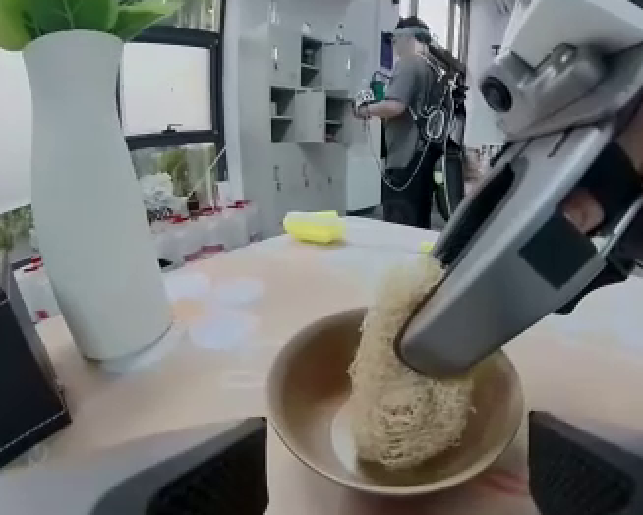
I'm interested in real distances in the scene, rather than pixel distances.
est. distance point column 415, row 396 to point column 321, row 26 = 3.65 m
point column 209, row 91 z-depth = 2.54 m
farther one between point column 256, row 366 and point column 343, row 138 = point column 343, row 138
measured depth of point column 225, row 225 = 2.45 m
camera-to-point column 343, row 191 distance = 3.01 m
